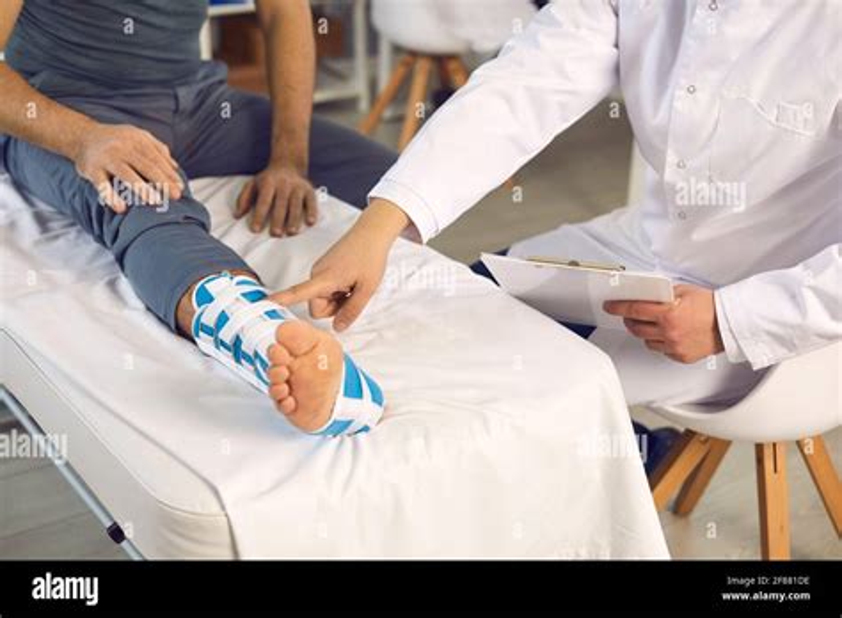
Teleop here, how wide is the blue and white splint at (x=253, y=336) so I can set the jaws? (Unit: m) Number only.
0.11
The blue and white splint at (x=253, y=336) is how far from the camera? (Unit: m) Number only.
2.51
